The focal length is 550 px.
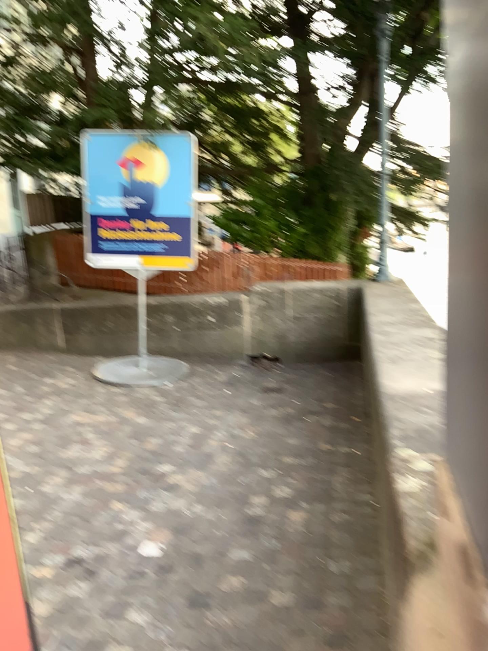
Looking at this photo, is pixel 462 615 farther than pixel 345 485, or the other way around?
pixel 345 485

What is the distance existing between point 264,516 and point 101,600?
0.87m

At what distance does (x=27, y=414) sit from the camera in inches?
171

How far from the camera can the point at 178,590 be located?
2.17 meters

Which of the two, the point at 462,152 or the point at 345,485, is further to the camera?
the point at 345,485

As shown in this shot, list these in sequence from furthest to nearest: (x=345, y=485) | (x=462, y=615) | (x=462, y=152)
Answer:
1. (x=345, y=485)
2. (x=462, y=615)
3. (x=462, y=152)

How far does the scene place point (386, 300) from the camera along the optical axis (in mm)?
4387

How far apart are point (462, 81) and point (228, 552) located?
6.98 feet

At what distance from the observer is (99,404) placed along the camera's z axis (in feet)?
15.0

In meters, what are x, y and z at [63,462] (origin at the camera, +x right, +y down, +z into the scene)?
(-1.13, 0.87, 3.40)

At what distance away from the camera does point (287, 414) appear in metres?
4.16

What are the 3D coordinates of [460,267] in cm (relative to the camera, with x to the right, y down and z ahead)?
(34, -9, 85)

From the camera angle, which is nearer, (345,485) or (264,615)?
(264,615)

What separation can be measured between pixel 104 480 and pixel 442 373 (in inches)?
77.0

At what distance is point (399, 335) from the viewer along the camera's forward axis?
3199 mm

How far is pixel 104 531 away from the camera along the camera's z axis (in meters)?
2.61

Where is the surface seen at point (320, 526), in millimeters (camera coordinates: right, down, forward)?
(352, 947, 2547)

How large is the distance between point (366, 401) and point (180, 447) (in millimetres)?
1605

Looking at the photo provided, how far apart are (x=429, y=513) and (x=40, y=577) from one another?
1.76 metres

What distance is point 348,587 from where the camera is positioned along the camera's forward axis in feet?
6.92

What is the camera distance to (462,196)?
0.81 meters

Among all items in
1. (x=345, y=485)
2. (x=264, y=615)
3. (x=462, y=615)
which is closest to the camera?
(x=462, y=615)

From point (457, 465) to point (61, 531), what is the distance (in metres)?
2.23
